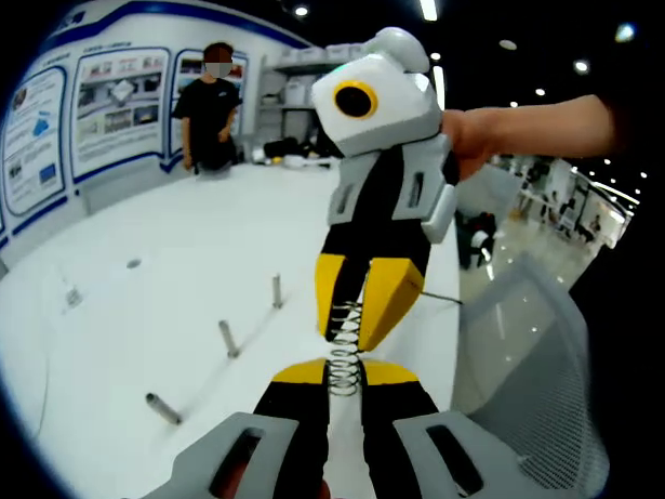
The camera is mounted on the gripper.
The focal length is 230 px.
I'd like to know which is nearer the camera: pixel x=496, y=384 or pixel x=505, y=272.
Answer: Pixel x=496, y=384
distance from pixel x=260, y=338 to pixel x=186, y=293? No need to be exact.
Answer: Roughly 6 inches
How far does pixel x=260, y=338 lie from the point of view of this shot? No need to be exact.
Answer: Roughly 11 inches
